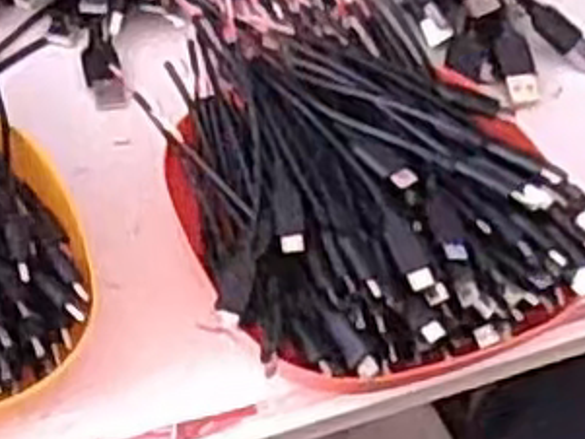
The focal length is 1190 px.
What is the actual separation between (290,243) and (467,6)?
0.176 meters

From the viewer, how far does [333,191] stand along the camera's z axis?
1.339 feet

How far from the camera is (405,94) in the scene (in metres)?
0.443

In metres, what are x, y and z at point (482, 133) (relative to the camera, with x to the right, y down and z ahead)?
(0.065, -0.030, 0.434)

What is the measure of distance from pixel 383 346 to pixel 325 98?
0.098 metres

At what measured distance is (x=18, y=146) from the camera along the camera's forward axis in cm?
42.9

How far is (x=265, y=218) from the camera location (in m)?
0.403

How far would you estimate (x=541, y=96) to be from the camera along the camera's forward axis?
52.0 centimetres

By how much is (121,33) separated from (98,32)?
0.010 m

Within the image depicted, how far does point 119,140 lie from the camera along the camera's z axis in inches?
18.96

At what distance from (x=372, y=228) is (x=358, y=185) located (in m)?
0.018

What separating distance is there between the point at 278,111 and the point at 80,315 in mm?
105

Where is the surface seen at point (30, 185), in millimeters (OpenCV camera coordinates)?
(-94, -13, 423)

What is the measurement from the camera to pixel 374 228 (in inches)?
15.68

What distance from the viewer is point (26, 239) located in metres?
0.385

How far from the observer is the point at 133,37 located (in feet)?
1.664

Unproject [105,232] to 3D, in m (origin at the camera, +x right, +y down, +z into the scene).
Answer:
(-0.071, 0.005, 0.450)
